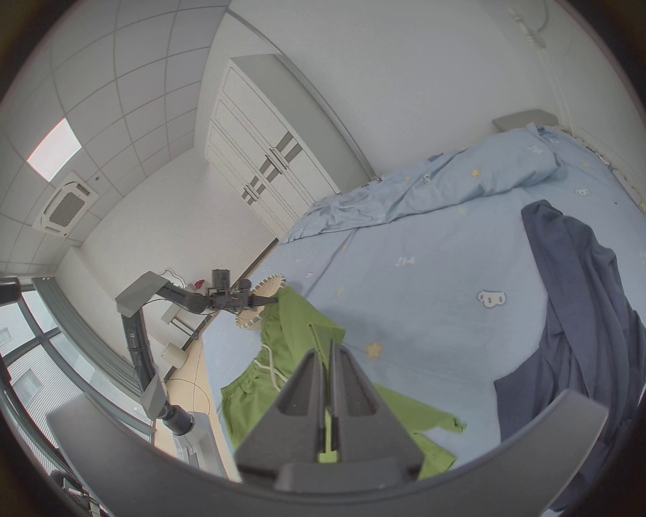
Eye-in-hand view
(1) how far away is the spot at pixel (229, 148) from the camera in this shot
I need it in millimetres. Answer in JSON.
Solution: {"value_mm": 1621}
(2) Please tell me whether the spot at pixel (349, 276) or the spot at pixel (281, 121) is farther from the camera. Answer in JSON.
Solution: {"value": "spot at pixel (281, 121)"}
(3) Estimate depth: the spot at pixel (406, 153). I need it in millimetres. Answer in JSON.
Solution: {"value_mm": 1279}
